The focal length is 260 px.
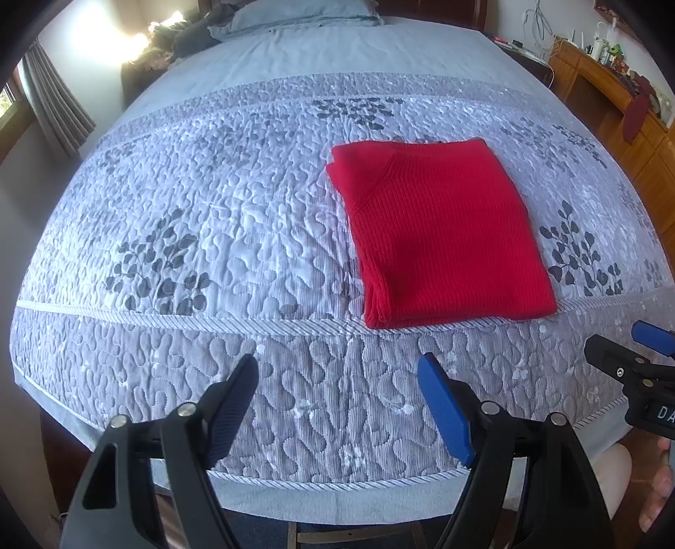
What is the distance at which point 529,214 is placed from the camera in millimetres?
281

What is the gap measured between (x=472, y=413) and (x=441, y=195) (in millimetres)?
238

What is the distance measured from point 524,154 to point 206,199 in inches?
21.19

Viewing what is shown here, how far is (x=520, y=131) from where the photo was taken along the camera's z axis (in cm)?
37.9

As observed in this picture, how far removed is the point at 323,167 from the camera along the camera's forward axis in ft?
1.166

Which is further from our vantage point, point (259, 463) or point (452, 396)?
point (259, 463)

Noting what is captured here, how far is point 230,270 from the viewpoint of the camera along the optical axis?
27.6cm

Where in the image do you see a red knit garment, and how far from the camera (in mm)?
[439,236], 239 mm

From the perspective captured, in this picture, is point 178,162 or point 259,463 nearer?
point 259,463

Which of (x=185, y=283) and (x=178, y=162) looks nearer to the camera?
(x=185, y=283)

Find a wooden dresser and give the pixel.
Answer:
(622, 105)

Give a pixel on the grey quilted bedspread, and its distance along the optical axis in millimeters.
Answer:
(210, 236), 303 millimeters

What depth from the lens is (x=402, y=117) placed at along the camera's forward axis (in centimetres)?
41.7

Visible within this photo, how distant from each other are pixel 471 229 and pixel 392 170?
0.112 meters

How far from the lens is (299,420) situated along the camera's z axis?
20.4cm

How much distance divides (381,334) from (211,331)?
17.2 cm

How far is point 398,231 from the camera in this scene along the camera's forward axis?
9.42 inches

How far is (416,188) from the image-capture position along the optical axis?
0.864 ft

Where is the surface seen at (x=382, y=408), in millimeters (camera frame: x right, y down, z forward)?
(40, 118, 205)

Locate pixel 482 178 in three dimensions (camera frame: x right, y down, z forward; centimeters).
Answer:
(17.5, -11.9, 26.6)
